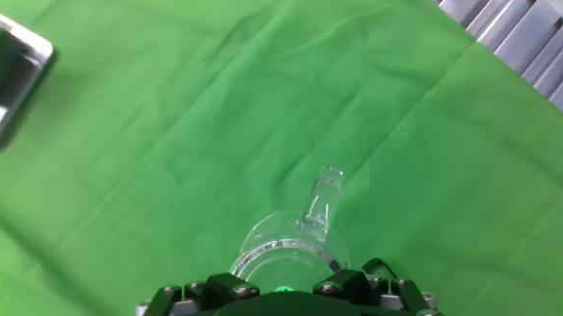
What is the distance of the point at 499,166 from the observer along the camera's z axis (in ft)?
1.506

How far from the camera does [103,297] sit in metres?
0.438

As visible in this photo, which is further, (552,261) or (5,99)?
(552,261)

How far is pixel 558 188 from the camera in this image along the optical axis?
0.464 m

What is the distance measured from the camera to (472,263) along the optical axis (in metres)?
0.462

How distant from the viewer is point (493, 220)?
1.515 feet

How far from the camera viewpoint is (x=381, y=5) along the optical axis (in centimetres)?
44.3

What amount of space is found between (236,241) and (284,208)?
0.194 ft

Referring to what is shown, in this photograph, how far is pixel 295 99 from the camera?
44.3cm

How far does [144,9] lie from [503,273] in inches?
17.95

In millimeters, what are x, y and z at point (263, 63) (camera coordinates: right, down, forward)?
(-18, -94, 439)

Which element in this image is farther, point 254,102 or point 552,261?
point 552,261

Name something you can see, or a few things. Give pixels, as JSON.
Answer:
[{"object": "glass cup", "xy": [293, 246]}]

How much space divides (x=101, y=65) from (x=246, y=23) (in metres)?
0.145

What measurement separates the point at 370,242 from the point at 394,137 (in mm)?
112

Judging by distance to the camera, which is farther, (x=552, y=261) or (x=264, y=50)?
(x=552, y=261)

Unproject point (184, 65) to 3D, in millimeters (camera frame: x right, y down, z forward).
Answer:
(-95, -91, 434)

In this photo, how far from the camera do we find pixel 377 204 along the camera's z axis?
17.83 inches
